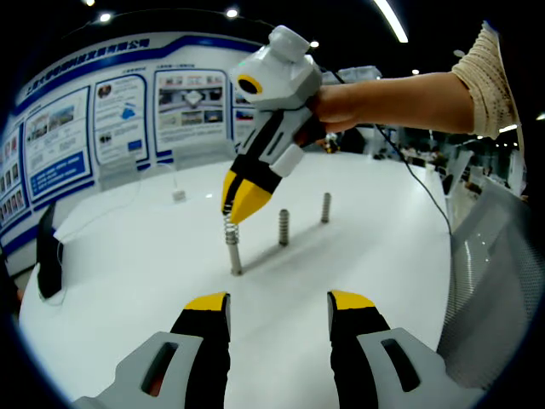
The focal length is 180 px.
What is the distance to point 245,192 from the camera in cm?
16.3

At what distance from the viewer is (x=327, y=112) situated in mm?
161

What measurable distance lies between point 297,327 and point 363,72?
2.671 meters

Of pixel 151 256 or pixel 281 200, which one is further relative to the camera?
pixel 281 200

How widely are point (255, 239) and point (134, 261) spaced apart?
212 millimetres

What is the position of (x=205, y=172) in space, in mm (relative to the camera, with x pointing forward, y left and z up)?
(814, 337, 176)

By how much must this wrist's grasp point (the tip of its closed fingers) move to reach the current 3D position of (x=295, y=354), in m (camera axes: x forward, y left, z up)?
(0.004, -0.014, -0.068)

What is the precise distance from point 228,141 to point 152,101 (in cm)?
128.2

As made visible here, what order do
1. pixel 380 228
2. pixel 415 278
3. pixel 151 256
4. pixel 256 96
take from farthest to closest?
pixel 380 228, pixel 151 256, pixel 415 278, pixel 256 96

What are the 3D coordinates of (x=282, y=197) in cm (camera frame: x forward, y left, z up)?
(47.5, -1.8, 3.1)

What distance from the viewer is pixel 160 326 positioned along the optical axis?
13.1cm

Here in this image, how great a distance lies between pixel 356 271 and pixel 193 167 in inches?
41.18

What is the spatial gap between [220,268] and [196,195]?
0.341m

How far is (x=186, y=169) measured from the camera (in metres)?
0.935

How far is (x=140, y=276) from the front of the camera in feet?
0.634

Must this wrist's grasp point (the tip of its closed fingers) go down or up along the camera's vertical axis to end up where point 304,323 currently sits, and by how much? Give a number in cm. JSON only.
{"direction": "down", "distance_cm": 5.4}

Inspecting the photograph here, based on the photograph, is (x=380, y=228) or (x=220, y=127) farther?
(x=220, y=127)

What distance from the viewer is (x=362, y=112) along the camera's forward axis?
0.569 ft

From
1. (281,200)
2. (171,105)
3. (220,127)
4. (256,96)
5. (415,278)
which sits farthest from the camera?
(220,127)

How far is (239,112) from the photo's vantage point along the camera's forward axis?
2.117m

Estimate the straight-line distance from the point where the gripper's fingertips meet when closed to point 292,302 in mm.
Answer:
76

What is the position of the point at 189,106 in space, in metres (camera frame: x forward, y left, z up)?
(1.686, 1.003, 1.201)

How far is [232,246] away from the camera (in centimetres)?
19.9

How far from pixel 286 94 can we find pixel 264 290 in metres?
0.204

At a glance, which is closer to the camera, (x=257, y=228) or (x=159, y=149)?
(x=257, y=228)

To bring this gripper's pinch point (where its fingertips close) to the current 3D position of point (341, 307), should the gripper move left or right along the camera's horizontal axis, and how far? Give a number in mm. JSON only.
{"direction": "right", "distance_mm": 33}

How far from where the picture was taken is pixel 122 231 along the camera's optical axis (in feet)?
0.987
